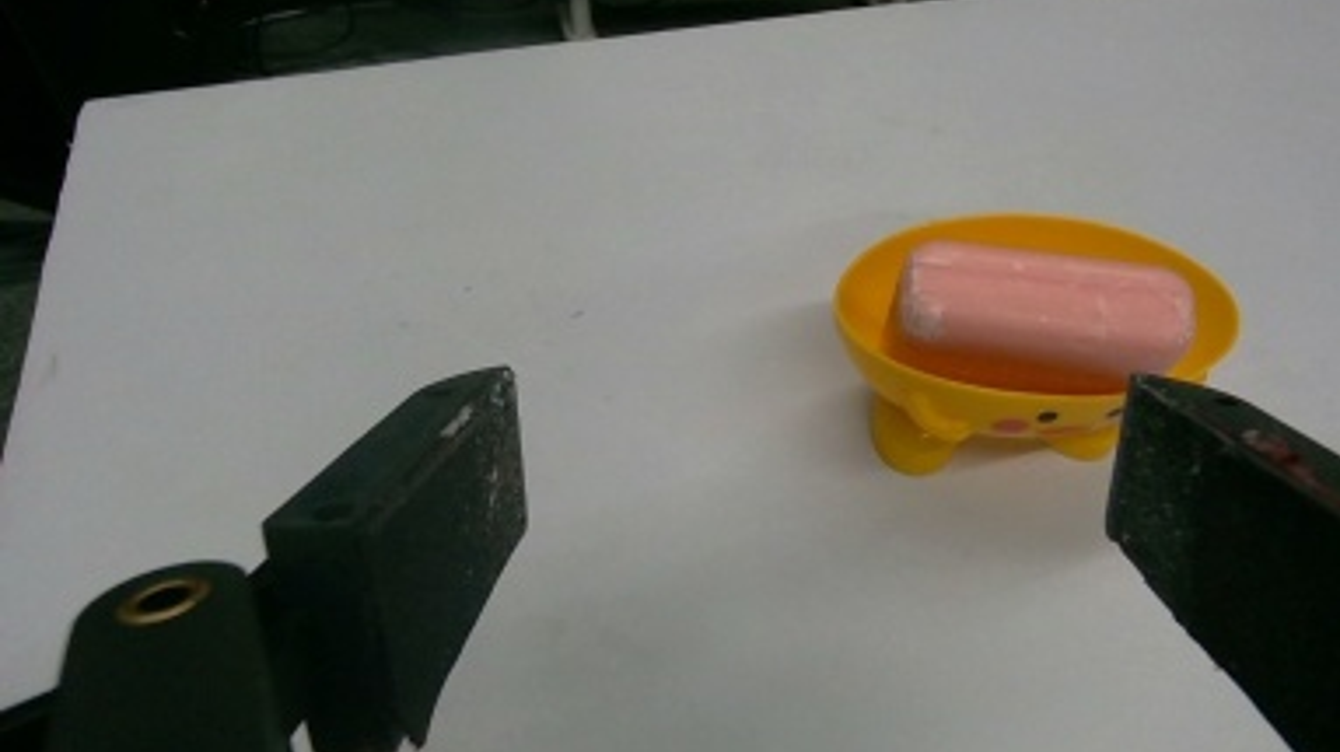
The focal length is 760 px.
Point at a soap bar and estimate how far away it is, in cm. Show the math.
Pixel: (1016, 320)
Edge pixels: (893, 304), (1192, 340)
Apparent size = √((1192 − 893)² + (340 − 304)²) = 301 px
True size ≈ 7.8 cm
Distance = focal length × true size / apparent size = 760 × 7.8 / 301 = 19.7 cm
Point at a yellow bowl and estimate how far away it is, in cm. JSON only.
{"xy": [928, 410], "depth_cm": 21.7}
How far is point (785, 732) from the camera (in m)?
0.20
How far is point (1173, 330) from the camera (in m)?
0.20
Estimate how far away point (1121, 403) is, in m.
0.21
